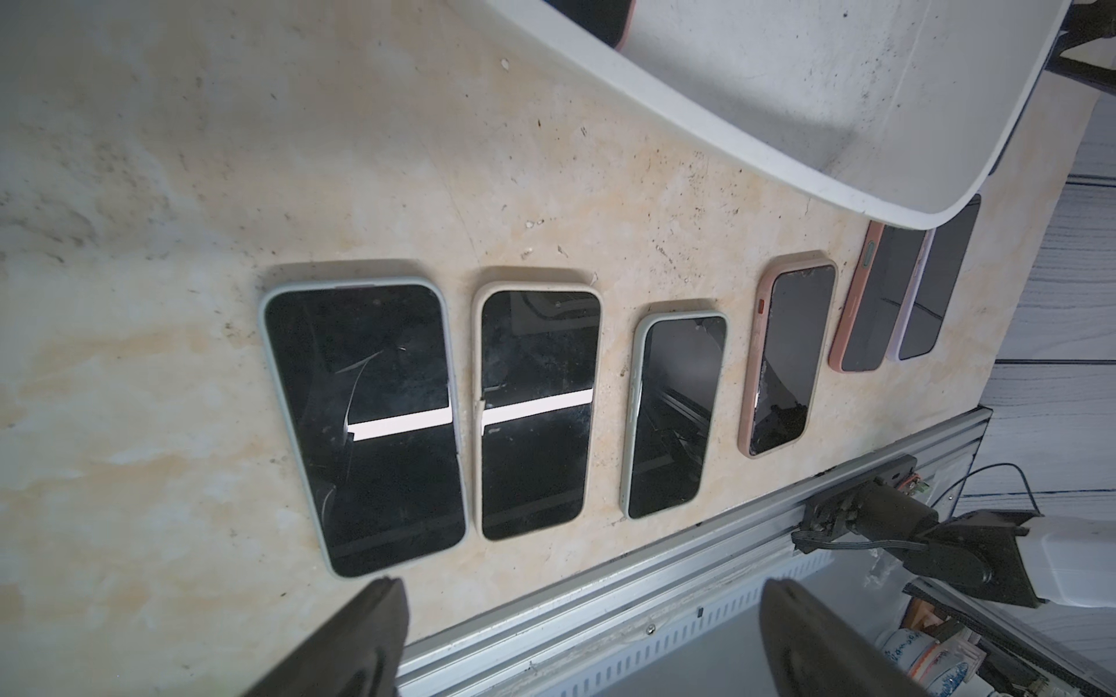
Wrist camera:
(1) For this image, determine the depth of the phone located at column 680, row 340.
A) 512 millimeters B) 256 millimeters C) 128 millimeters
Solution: B)
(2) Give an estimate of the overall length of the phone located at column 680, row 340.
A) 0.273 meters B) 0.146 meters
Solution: B)
